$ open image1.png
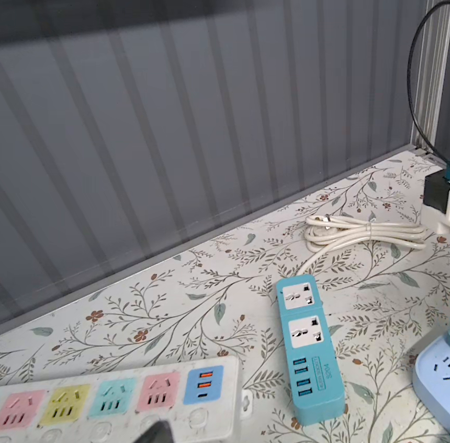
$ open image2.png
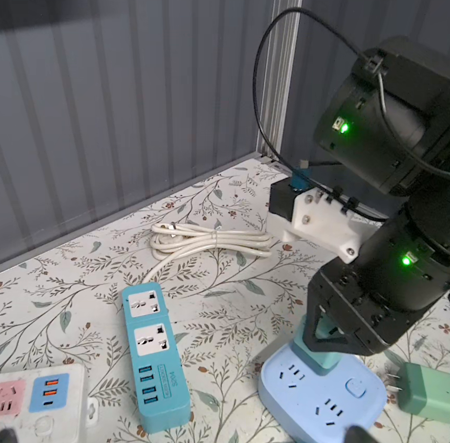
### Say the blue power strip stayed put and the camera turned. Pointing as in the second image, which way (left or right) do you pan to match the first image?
left

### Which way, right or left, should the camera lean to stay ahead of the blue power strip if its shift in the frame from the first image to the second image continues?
left

